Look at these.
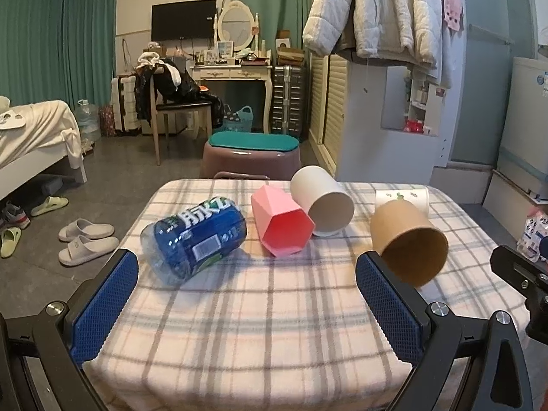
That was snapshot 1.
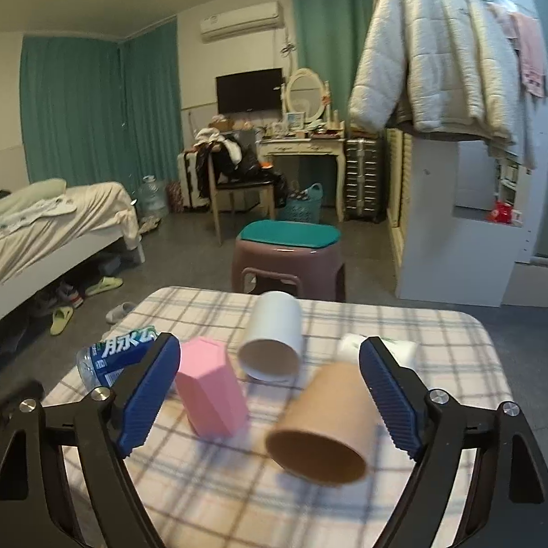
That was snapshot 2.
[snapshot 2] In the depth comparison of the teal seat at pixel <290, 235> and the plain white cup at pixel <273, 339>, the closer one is the plain white cup.
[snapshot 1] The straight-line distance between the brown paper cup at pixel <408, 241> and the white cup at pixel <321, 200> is 13 centimeters.
